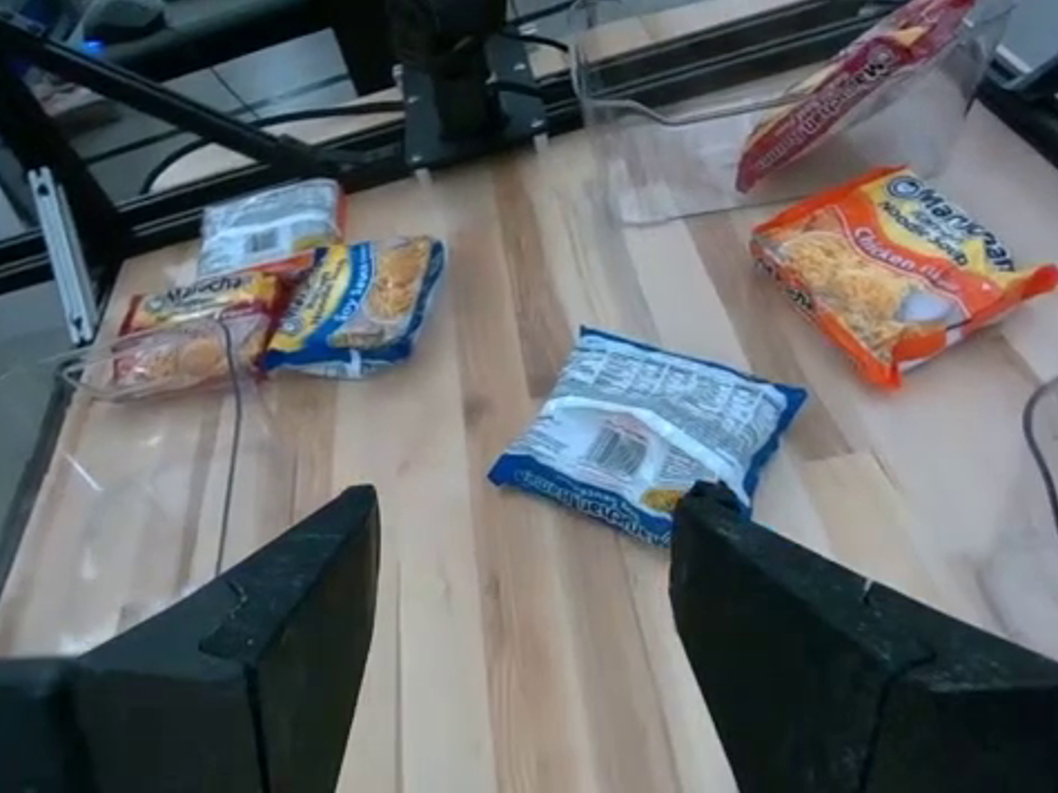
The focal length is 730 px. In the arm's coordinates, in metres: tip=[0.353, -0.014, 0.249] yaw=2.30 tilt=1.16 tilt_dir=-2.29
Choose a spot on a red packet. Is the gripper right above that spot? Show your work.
Red packet: pixel (860, 74)
Spot straight below the gripper: below the image
Gap right in the image ≈ 0.200 m
Gap up in the image ≈ 0.379 m
Image right, in the arm's axes = (cos(yaw), sin(yaw)) = (cos(2.30), sin(2.30)) = (-0.666, 0.746)
Image up, in the arm's axes = (-sin(yaw), cos(yaw)) = (-0.746, -0.666)
Move = gap right × image right + gap up × image up = 0.200 × (-0.666, 0.746) + 0.379 × (-0.746, -0.666) = (-0.416, -0.103) m
Target = tip + move = (0.353, -0.014) + (-0.416, -0.103) = (-0.063, -0.117) m
Length of the move = √((-0.416)² + (-0.103)²) = 0.429 m
Lined up (within 0.02 m)? 0.429 ≥ 0.02, so no
